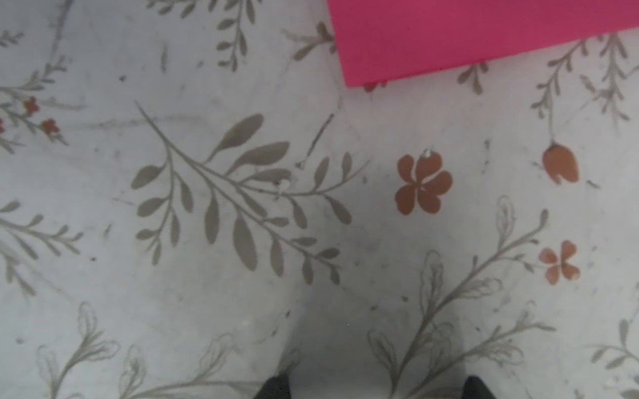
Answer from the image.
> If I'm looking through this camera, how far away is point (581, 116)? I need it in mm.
83mm
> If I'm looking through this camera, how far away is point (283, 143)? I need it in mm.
94mm
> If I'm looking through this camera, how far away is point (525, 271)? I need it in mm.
89mm
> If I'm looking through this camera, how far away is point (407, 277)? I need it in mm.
93mm
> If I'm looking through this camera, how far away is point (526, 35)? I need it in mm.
82mm
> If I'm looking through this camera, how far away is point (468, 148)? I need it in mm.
88mm
